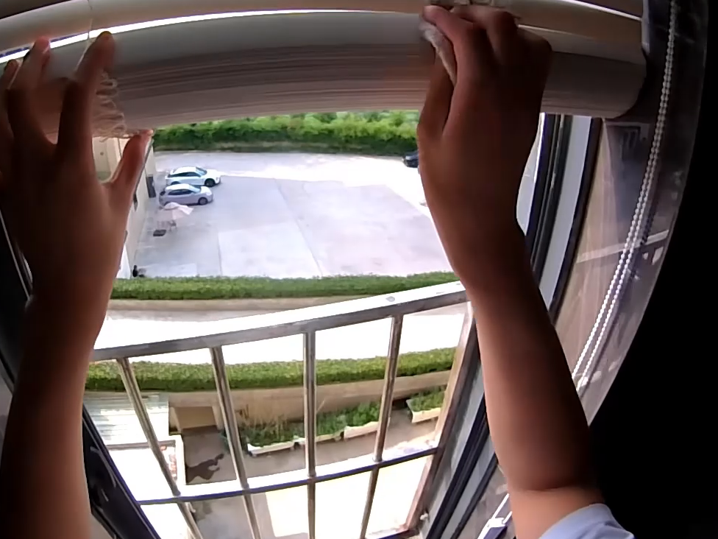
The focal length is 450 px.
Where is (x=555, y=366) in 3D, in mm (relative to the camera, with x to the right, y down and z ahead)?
(154, 75, 323)

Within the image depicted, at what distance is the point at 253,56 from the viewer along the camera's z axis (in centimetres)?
26.0

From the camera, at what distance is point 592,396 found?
487 millimetres

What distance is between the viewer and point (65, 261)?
0.233 meters

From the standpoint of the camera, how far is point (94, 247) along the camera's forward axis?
0.799 feet

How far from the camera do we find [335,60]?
0.890 ft

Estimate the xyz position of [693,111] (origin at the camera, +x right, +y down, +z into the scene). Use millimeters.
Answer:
(302, -130, 299)

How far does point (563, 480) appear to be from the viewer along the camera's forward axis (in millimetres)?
343

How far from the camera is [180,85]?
0.259 metres

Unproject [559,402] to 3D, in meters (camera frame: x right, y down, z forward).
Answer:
(0.162, 0.106, 0.325)

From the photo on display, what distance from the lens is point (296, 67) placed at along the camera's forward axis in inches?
10.66

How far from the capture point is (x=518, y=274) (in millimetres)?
292
